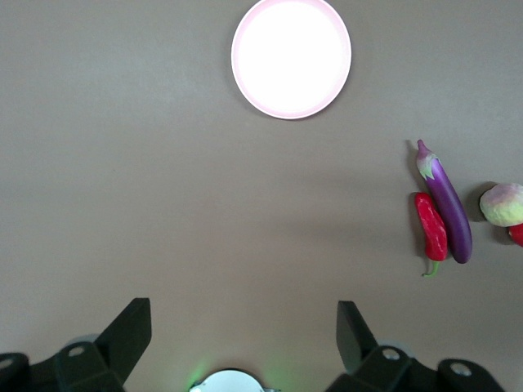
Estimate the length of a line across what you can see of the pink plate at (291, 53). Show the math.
Real size ≈ 19.8 cm
Edges: (231, 59), (350, 59)
Apparent size = 350 - 231 = 119 px
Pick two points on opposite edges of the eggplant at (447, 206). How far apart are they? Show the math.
Real size ≈ 24.1 cm
Edges: (422, 140), (468, 260)
Apparent size = sqrt((468 - 422)^2 + (260 - 140)^2) = 129 px
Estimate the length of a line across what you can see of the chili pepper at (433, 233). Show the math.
Real size ≈ 3.8 cm
Edges: (424, 234), (446, 232)
Apparent size = sqrt((446 - 424)^2 + (234 - 232)^2) = 22 px
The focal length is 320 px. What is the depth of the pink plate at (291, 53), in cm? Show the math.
Distance = focal length * real size / apparent size = 320 * 19.8 / 119 = 53.2 cm
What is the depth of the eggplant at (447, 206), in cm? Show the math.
Distance = focal length * real size / apparent size = 320 * 24.1 / 129 = 59.8 cm
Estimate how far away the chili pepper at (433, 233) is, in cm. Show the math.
Distance = focal length * real size / apparent size = 320 * 3.8 / 22 = 55.3 cm
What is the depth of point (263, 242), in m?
0.625
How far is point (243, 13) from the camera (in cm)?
52.9
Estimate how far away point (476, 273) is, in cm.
63.5
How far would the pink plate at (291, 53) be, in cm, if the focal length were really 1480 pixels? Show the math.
Distance = focal length * real size / apparent size = 1480 * 19.8 / 119 = 246.3 cm
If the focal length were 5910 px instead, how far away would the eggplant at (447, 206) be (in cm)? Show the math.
Distance = focal length * real size / apparent size = 5910 * 24.1 / 129 = 1104.1 cm
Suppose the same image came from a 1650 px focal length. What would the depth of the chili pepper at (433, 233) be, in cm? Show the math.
Distance = focal length * real size / apparent size = 1650 * 3.8 / 22 = 285.0 cm
